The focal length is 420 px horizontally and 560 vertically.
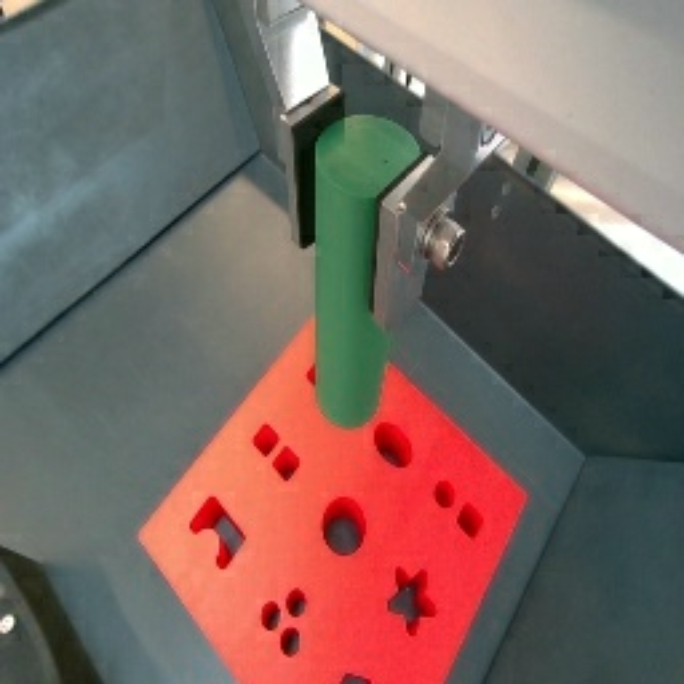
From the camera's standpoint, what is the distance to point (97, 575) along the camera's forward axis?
362 mm

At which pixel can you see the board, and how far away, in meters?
[495, 549], 0.334 meters

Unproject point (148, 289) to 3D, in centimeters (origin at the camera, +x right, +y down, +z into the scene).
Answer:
(-21.7, -4.6, 48.4)

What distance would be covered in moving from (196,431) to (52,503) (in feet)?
0.45

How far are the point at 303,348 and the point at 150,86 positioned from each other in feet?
1.05

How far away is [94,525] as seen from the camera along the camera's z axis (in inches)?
14.91

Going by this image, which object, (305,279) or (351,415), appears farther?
(305,279)

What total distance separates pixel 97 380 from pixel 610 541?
49.8cm

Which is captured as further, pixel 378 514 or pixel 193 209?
pixel 193 209

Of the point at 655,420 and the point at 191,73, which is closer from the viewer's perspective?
the point at 655,420

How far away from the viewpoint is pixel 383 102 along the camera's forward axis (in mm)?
426

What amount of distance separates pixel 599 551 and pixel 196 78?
58.3 cm

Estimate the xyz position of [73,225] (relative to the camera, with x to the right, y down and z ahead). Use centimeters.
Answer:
(-29.2, -9.8, 46.3)

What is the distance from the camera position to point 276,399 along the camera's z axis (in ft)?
1.25

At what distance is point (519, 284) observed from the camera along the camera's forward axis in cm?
39.8

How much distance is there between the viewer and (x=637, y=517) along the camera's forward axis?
1.139ft

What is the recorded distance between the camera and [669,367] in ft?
1.08

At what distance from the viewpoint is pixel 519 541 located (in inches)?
15.17
